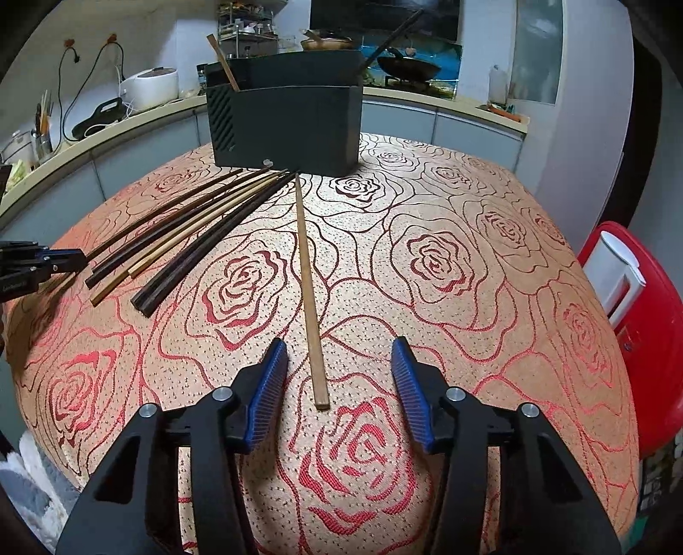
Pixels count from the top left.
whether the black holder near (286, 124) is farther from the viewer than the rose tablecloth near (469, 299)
yep
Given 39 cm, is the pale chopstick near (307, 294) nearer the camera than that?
yep
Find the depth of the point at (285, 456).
9 cm
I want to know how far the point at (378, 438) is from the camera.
10 cm
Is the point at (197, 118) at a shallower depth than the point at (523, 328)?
nope
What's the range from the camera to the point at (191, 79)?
86 cm
